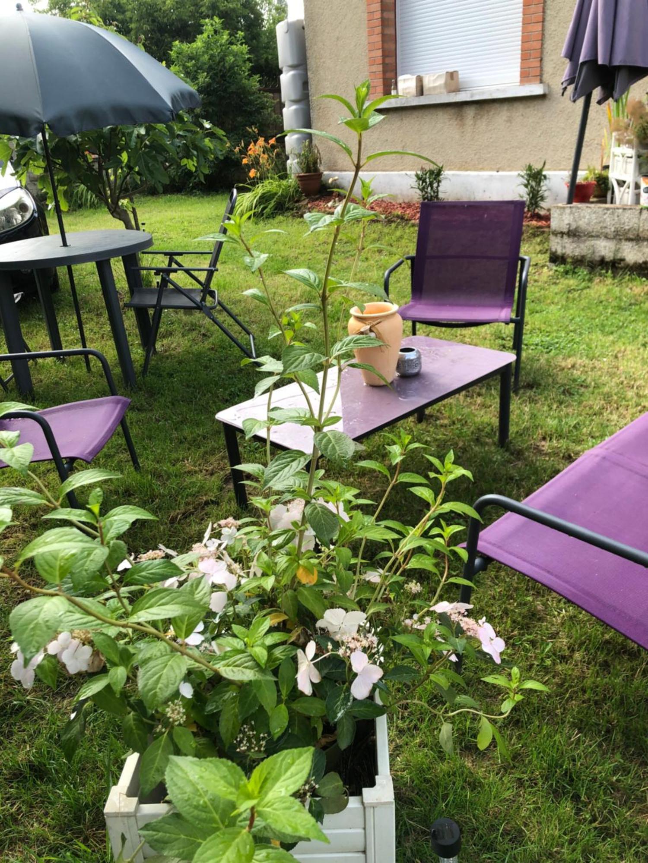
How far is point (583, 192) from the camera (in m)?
6.289
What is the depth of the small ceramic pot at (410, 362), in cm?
285.7
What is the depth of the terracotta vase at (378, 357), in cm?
265.4
